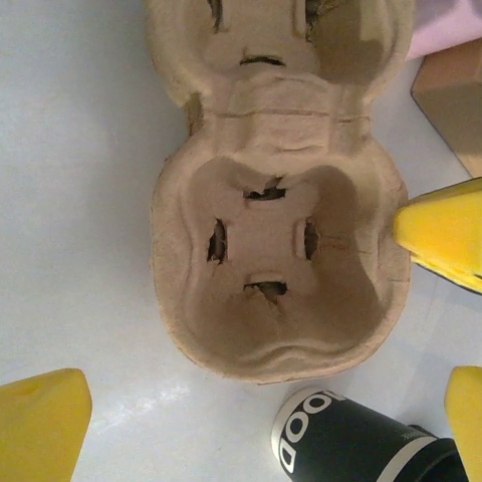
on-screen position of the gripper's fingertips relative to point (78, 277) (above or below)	Below
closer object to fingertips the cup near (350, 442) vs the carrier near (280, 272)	The carrier
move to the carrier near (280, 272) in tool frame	Right by 8 mm, down by 32 mm, forward by 109 mm
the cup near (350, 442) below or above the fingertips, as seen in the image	Below
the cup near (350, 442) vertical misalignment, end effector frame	Down by 134 mm
